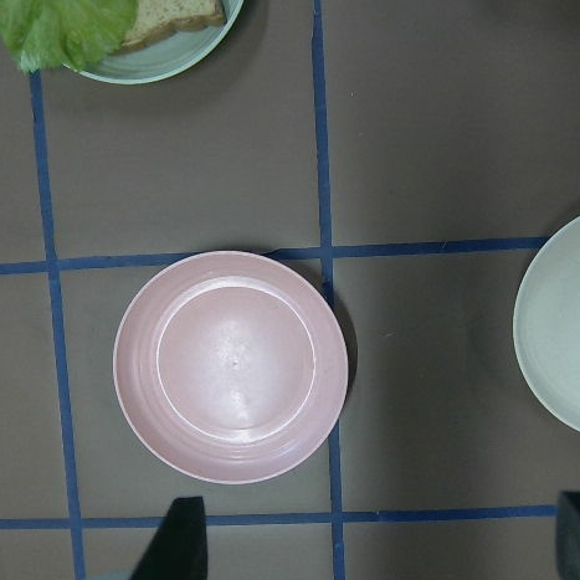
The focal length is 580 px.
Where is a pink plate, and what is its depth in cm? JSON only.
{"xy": [231, 360], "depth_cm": 51.3}
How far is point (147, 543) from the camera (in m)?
0.536
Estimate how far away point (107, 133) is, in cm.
49.8
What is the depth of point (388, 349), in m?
0.509
